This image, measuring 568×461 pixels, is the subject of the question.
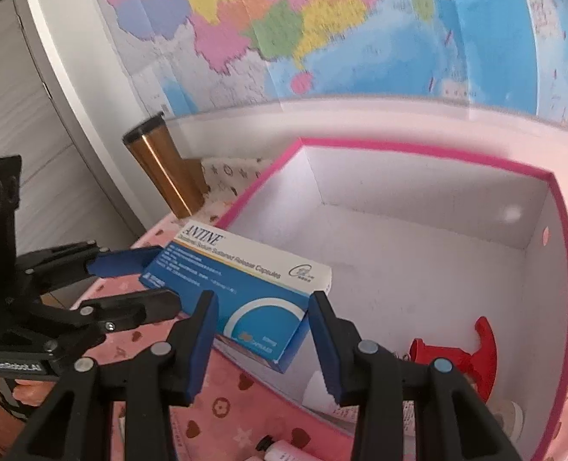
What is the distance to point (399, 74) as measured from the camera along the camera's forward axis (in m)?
0.213

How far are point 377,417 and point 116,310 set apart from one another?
12.0cm

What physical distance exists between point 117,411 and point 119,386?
267mm

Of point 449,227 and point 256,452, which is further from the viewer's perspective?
point 449,227

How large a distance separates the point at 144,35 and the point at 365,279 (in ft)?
1.914

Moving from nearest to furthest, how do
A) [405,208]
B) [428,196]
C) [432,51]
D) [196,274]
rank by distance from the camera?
[196,274]
[432,51]
[428,196]
[405,208]

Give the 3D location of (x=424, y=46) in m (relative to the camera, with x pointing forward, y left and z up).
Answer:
(0.175, -0.135, 0.170)

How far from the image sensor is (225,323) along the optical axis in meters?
0.123

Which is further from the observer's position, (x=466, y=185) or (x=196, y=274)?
(x=466, y=185)

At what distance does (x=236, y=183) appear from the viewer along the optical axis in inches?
18.44

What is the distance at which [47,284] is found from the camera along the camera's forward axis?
124 mm

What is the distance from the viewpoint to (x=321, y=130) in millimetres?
328

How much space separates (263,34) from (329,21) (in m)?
0.094

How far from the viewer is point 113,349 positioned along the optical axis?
279 millimetres

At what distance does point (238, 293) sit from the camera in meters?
0.134

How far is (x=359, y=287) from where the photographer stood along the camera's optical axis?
0.259 metres

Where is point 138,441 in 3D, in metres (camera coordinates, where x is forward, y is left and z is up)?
(0.038, 0.031, -0.048)

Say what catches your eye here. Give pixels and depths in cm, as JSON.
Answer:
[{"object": "white-lined pink storage box", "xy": [435, 237], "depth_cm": 26.6}, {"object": "red plastic corkscrew", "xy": [461, 355], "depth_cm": 15.8}]
